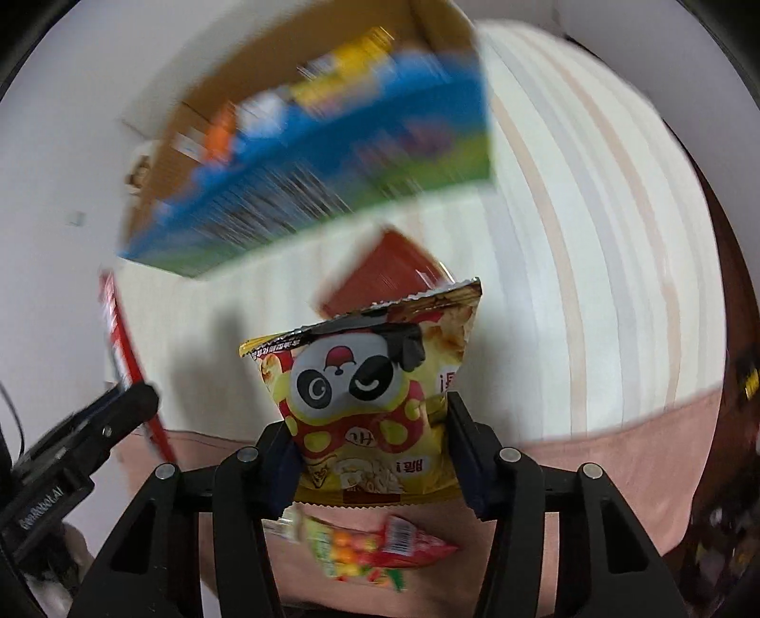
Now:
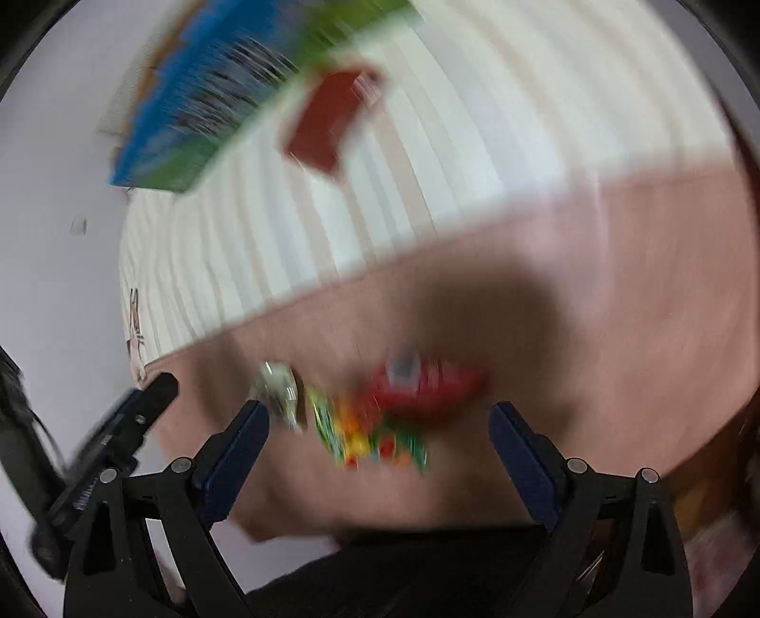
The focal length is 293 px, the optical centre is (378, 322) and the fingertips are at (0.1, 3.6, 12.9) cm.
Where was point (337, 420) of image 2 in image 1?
[335, 550]
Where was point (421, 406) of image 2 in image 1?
[413, 559]
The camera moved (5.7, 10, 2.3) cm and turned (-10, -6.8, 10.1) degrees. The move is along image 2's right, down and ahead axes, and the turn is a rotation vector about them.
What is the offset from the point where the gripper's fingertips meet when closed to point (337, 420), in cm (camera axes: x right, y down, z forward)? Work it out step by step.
In image 1: (335, 550)
Lens distortion: noticeable, but triangulation still works here
Corrected for the turn = (335, 550) rotated by (10, 6.8, -10.1) degrees = (405, 477)
Parallax in x = 405 - 337 = 68 px
Pixels from centre = 405 - 378 = 27 px
Depth = (focal length · move right - pixels from centre · move ahead) / parallax = (293 · 5.7 - 27 · 2.3) / 68 = (1670.1 - 62.1) / 68 = 1608 / 68 = 23.6 cm
Right of the camera ≈ -3.4 cm
Down from the camera ≈ 8.2 cm
From the fingertips = (right, down, depth) - fingertips = (-3.4, 8.2, 23.6) - (0.1, 3.6, 12.9) = (-3.5, 4.6, 10.7) cm
Is that point where the fingertips would close? no
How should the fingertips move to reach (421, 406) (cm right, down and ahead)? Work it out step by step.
In image 1: (413, 559)
Lens distortion: too large to triangulate
Depth ≈ 19.1 cm
Right of the camera ≈ 2.9 cm
Down from the camera ≈ 5.7 cm
From the fingertips = (right, down, depth) - fingertips = (2.9, 5.7, 19.1) - (0.1, 3.6, 12.9) = (2.8, 2.1, 6.2) cm
Is that point where the fingertips would close? no
